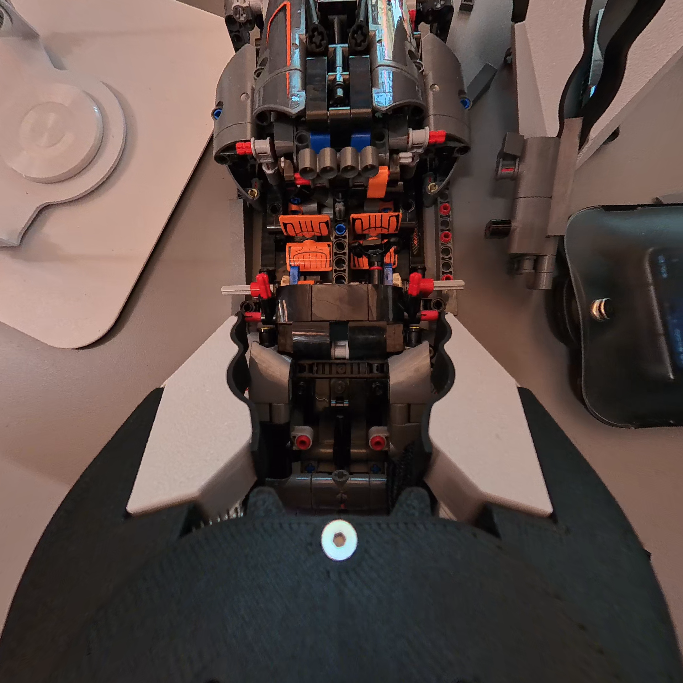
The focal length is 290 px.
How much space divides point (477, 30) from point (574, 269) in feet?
0.54

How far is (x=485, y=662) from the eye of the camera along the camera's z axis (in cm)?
3.8

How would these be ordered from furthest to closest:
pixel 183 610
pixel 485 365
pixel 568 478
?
pixel 485 365, pixel 568 478, pixel 183 610

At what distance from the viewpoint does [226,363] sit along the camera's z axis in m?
0.10

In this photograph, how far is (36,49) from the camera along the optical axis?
179 millimetres

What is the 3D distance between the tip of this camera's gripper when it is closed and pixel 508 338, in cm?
9.3

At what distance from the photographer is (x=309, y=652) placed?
0.125 feet

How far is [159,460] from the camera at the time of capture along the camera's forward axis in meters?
0.07

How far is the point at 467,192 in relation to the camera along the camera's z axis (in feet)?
0.55

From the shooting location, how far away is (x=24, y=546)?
157mm

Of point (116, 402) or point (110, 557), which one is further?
point (116, 402)

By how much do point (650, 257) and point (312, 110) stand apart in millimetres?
172

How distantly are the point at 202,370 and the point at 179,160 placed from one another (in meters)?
0.15

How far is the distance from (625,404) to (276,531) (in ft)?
0.56

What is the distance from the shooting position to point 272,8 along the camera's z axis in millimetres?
122

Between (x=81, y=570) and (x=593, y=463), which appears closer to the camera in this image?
(x=81, y=570)

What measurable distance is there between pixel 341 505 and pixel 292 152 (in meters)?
0.15

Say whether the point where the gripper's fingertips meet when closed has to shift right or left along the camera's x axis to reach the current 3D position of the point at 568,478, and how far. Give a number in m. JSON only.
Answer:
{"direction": "right", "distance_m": 0.049}

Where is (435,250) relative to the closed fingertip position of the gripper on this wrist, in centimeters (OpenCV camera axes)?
(5.2, -3.5, 0.7)

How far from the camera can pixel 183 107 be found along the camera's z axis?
176 millimetres

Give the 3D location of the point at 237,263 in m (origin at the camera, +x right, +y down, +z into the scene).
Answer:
(-0.058, -0.043, 0.160)

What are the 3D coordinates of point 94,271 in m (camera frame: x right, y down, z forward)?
(-0.145, -0.041, 0.169)

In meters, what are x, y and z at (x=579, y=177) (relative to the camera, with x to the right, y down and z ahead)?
(0.137, -0.094, 0.164)

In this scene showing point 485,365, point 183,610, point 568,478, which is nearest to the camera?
point 183,610

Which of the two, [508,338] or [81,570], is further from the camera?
[508,338]

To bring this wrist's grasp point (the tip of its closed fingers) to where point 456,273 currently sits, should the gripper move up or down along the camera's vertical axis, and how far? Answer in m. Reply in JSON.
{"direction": "up", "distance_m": 0.023}

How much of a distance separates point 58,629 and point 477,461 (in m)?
0.08
